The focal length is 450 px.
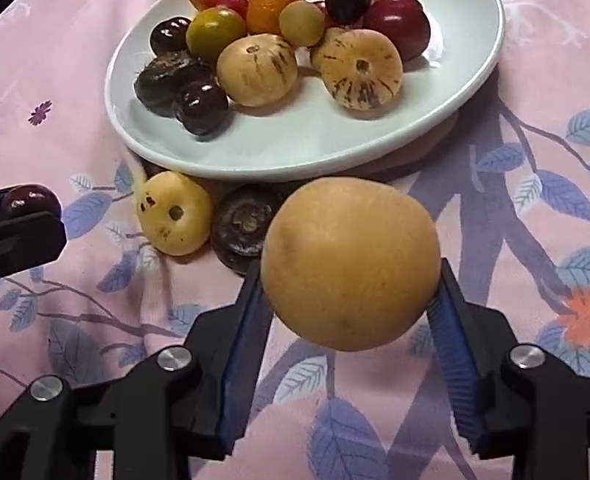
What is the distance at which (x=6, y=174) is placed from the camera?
0.29 m

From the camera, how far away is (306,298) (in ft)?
0.32

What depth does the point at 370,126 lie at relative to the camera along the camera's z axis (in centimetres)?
22.8

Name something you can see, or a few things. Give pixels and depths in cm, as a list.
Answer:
- tan round fruit (350, 261): 9.2 cm

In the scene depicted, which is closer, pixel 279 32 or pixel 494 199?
pixel 494 199

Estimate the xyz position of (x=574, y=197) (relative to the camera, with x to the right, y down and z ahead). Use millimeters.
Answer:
(130, -15, 183)

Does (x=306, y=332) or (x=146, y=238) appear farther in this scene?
(x=146, y=238)

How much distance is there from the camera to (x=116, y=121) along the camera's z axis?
0.24m

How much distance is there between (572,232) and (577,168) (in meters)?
0.04

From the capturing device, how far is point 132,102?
26.8 cm

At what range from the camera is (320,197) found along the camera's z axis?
100 millimetres

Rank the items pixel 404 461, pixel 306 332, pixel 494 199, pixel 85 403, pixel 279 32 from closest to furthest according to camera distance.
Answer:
pixel 85 403 → pixel 306 332 → pixel 404 461 → pixel 494 199 → pixel 279 32

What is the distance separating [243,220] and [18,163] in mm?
217

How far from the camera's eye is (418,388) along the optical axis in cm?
16.2

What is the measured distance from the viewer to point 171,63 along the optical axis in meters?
0.25

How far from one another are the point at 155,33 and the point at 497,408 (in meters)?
0.31

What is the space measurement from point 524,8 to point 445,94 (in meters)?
0.12

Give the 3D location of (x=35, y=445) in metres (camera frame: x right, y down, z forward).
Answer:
(-0.042, 0.035, 0.059)
